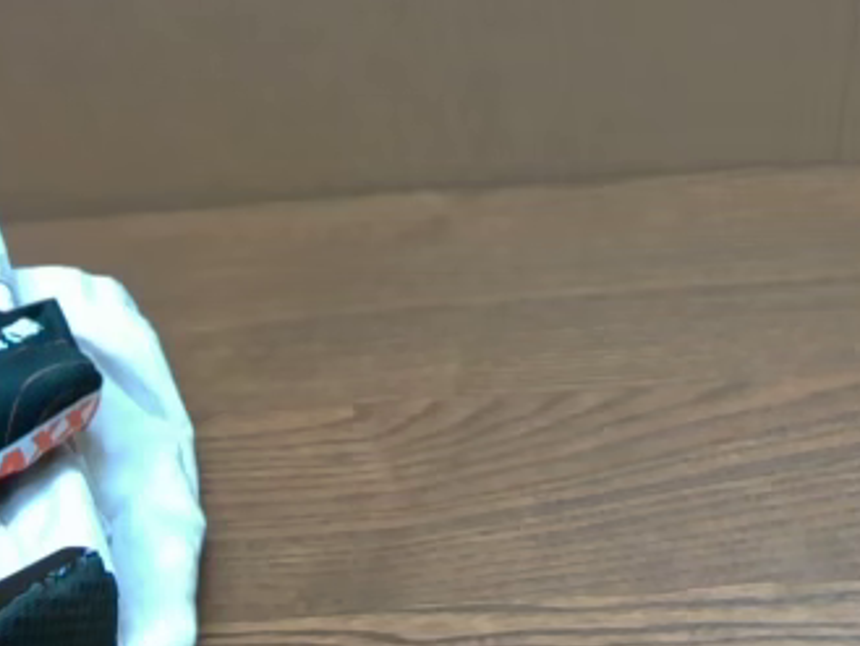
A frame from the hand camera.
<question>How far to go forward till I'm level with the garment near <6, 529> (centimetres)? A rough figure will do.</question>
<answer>approx. 13cm</answer>
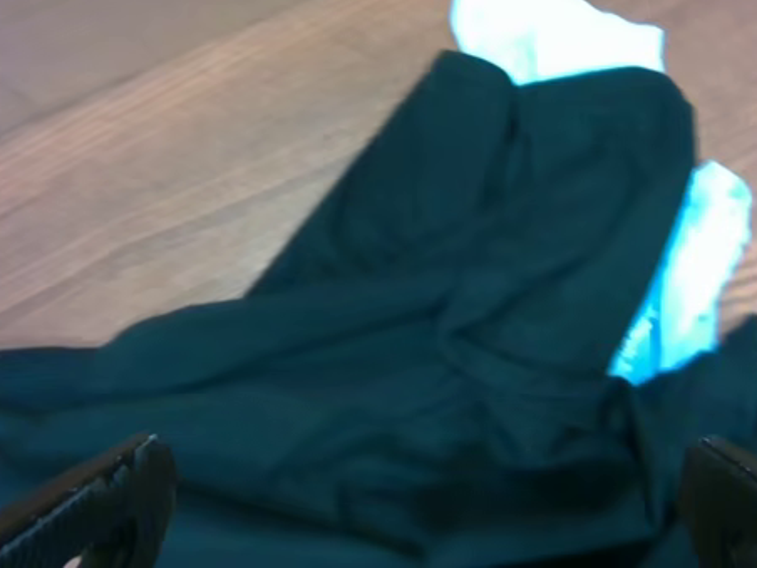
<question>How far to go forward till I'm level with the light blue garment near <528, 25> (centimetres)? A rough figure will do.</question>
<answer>approx. 42cm</answer>
